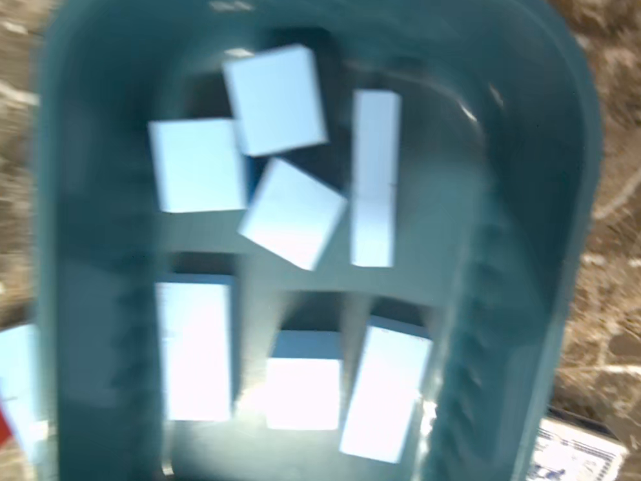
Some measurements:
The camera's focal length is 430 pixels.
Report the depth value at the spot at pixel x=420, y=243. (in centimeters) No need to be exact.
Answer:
I'd estimate 19 cm.
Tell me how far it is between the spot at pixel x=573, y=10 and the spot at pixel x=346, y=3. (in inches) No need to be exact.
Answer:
Roughly 4 in.
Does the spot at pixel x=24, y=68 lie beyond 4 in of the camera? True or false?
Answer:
true
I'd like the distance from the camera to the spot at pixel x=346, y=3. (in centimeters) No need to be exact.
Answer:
14 cm.
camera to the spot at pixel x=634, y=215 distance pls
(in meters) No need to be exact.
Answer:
The spot at pixel x=634, y=215 sits about 0.19 m away.
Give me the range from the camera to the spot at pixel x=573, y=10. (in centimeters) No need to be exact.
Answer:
18 cm from the camera.
